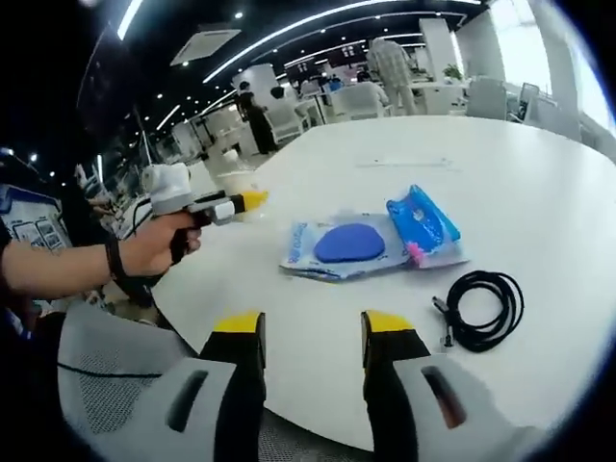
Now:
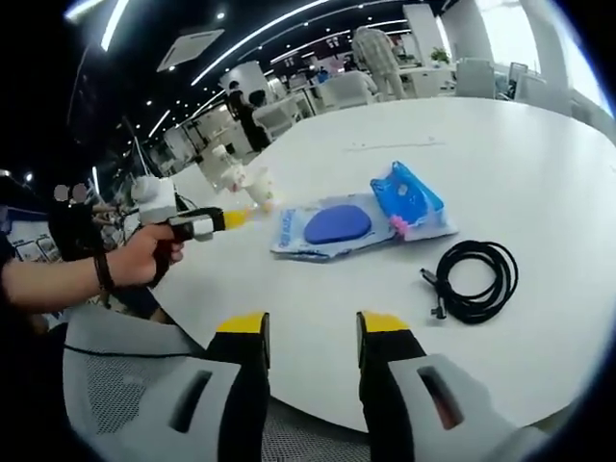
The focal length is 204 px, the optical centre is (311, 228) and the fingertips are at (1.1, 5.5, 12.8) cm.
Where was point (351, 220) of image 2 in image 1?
[365, 241]
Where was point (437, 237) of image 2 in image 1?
[450, 265]
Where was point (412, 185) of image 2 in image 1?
[429, 211]
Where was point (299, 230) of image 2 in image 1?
[310, 246]
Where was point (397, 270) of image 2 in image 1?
[408, 296]
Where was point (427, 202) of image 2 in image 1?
[444, 231]
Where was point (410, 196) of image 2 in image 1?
[426, 222]
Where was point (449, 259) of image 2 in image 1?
[460, 287]
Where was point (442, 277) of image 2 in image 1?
[452, 306]
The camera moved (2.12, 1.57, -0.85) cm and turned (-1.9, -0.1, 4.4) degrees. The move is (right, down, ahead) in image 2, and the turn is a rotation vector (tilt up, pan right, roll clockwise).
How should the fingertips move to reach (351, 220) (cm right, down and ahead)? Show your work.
Match in image 1: (365, 241)
Lens distortion: small
With the camera's turn undone = (365, 241) rotated by (1.9, 0.1, -4.4) degrees = (366, 230)
Parallax in x = 366 - 351 = 15 px
Pixels from centre = 366 - 311 = 55 px
Depth = (focal length * move right - pixels from centre * move ahead) / parallax = (204 * 2.12 - 55 * (-0.85)) / 15 = (432.48 - (-46.75)) / 15 = 479.23 / 15 = 31.9 cm
Right of the camera ~ 6.4 cm
Down from the camera ~ -1.1 cm
Offset = (right, down, depth) - fingertips = (6.4, -1.1, 31.9) - (1.1, 5.5, 12.8) = (5.3, -6.6, 19.1) cm
Is that point where the fingertips would close? no
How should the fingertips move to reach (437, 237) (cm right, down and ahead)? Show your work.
Match in image 1: (450, 265)
Lens distortion: too large to triangulate
Depth by eye ~ 24.2 cm
Right of the camera ~ 17.3 cm
Down from the camera ~ 1.3 cm
Offset = (right, down, depth) - fingertips = (17.3, 1.3, 24.2) - (1.1, 5.5, 12.8) = (16.2, -4.2, 11.4) cm
Is that point where the fingertips would close? no
